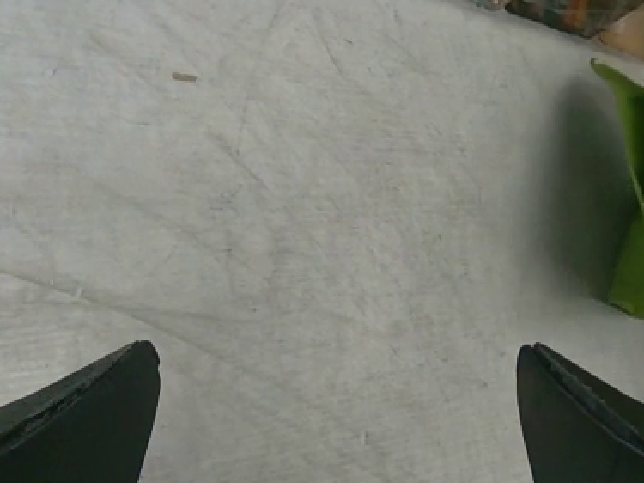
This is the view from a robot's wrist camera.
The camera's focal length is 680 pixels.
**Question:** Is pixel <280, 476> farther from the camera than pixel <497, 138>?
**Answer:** No

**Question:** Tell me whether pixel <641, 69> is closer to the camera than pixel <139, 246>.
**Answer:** No

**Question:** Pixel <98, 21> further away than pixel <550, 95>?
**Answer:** No

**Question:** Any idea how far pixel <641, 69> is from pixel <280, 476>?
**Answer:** That's roughly 37.3 cm.

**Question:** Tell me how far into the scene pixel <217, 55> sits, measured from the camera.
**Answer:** Somewhere near 30.6 cm.

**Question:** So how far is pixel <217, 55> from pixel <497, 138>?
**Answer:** That's roughly 15.9 cm.

